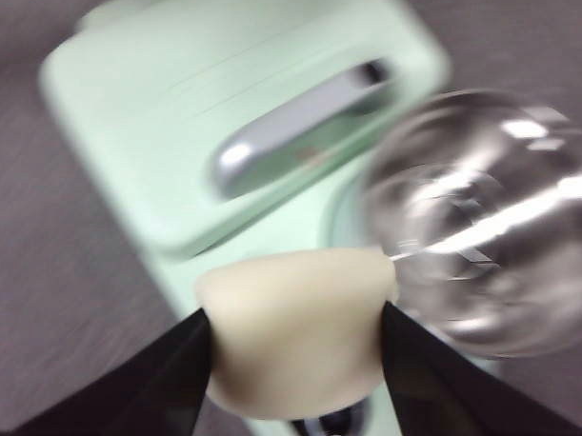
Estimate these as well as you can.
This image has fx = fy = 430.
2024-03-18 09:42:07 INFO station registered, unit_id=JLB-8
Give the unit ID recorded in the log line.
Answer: The unit ID is JLB-8.
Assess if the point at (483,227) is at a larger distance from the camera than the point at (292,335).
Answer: yes
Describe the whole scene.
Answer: A pale cream object is held between two dark gripper fingers at the bottom of the view. Behind it is a mint green appliance, which looks like a stand mixer, with a silver handle-like part and a shiny metal bowl. They rest on a dark grey surface, and the background is blurry.
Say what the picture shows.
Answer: A gripper holds a smooth cream-coloured object above a mint green appliance with a shiny metal bowl.
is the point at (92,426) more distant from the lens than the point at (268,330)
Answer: no
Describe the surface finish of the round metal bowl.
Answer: Shiny and reflective, with bright highlights
